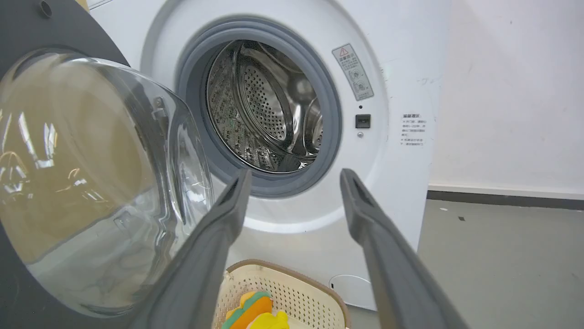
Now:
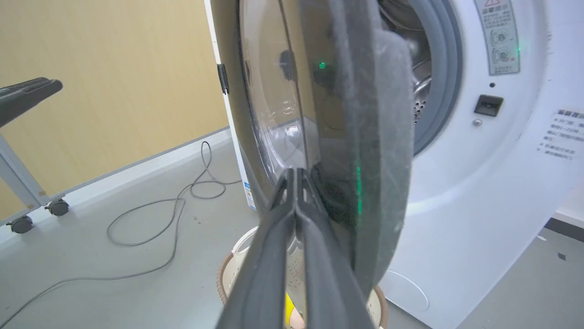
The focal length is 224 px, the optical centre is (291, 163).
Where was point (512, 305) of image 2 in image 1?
[441, 272]
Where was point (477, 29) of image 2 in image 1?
[339, 71]
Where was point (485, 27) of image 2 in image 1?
[344, 69]
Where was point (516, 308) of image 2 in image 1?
[445, 272]
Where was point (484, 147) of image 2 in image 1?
[370, 151]
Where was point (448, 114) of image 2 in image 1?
[340, 133]
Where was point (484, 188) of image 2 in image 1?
[380, 181]
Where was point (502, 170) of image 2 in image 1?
[386, 165]
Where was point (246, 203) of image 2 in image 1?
hidden
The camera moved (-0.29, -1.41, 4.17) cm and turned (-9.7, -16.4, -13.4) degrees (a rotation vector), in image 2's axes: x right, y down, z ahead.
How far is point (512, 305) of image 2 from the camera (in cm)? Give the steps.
Same point in image 1: (441, 272)
Lens distortion: too large to triangulate
Depth by eye: about 47.5 cm
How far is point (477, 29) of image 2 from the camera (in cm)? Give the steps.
Same point in image 1: (339, 71)
Lens distortion: too large to triangulate
Depth by eye: about 22.2 cm
